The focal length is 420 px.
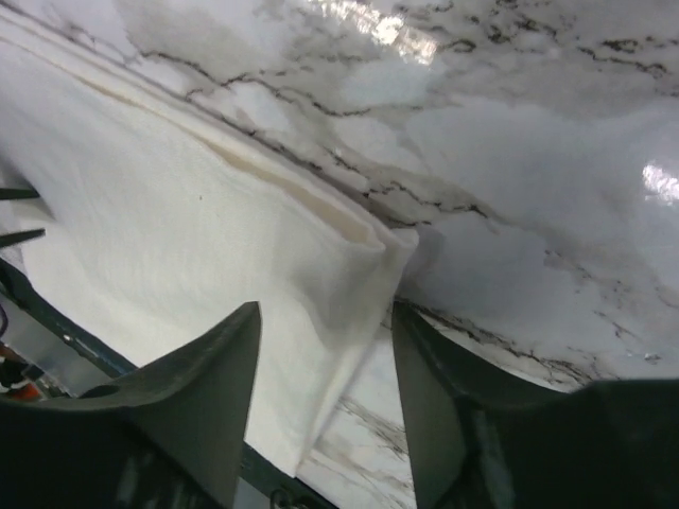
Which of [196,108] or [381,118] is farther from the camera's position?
[196,108]

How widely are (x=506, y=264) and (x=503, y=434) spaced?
3.04 inches

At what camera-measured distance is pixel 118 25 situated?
0.446 ft

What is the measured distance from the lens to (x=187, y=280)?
0.209 metres

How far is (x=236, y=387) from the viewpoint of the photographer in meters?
0.115

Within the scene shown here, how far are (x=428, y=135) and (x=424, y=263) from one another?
0.144ft

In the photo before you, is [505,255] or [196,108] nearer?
[505,255]

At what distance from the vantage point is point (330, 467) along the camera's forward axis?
31.3 centimetres

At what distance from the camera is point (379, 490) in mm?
292

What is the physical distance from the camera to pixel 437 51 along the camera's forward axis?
9.2 cm

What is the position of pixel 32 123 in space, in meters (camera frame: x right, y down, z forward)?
(-0.154, -0.066, 0.204)

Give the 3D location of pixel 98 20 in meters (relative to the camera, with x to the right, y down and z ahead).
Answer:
(-0.083, -0.080, 0.139)

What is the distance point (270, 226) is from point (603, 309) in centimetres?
10.8

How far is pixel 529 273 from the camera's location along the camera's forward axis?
0.382 ft

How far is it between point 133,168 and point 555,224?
0.540 feet

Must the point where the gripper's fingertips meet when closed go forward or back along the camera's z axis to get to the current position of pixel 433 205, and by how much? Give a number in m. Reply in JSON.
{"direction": "back", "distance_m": 0.030}

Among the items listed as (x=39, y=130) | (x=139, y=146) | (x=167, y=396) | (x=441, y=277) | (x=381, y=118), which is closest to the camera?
(x=167, y=396)

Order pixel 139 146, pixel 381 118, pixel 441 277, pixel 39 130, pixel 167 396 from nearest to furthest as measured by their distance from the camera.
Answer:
pixel 167 396, pixel 381 118, pixel 441 277, pixel 139 146, pixel 39 130

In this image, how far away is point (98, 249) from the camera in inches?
9.73

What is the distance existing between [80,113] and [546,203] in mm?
185

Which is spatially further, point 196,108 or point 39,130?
point 39,130

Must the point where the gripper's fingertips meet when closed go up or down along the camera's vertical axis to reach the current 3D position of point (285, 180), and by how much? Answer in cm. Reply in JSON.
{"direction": "up", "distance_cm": 4.4}

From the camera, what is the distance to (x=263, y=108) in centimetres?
12.7

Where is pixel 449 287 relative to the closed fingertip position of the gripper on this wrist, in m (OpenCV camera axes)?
(0.041, -0.009, -0.013)

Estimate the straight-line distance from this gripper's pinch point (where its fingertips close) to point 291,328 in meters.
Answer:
0.042

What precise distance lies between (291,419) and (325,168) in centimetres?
17.1

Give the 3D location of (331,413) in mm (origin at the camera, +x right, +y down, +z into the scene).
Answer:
(-6, 93, 246)
